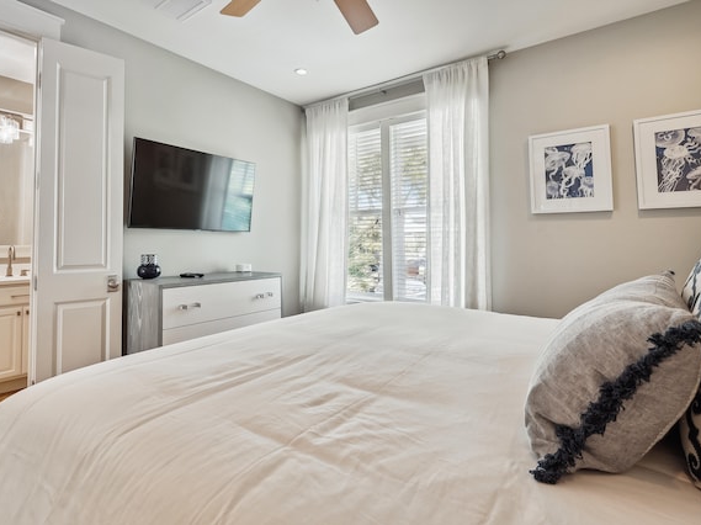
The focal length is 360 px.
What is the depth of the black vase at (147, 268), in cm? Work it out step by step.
Edge pixels: (149, 253), (149, 279)
Real size: about 19.9 cm
Apparent size = 279 - 253 = 26 px
Depth = focal length * real size / apparent size = 360 * 19.9 / 26 = 275.5 cm
